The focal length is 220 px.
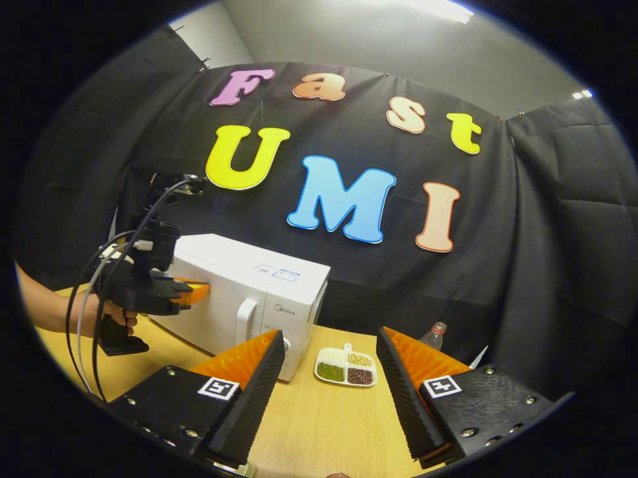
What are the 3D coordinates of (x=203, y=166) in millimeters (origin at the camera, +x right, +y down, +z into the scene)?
(-482, -340, 746)

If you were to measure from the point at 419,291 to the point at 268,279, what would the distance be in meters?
0.568

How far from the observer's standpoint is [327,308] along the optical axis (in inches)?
28.54

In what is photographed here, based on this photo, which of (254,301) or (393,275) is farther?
(393,275)

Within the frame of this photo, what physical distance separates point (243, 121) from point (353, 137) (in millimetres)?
481

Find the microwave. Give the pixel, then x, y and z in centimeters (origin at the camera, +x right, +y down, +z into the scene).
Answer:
(255, 285), at (-10.2, 8.4, 32.0)

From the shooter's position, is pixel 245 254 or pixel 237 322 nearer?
pixel 237 322

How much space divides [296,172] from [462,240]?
0.685 meters

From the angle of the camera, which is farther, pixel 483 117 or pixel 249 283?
pixel 483 117

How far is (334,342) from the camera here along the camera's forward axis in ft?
1.776

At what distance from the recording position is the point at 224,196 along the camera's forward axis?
2.481ft

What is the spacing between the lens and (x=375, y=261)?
71.1 cm

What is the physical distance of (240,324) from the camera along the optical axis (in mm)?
296

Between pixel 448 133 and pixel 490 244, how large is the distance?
22.33 inches

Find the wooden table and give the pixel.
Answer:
(315, 419)

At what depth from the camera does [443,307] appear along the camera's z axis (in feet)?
2.160

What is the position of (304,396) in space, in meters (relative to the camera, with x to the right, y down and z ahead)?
(-0.033, 0.345, 0.306)

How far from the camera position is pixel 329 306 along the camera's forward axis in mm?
724

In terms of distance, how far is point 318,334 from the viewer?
574 millimetres
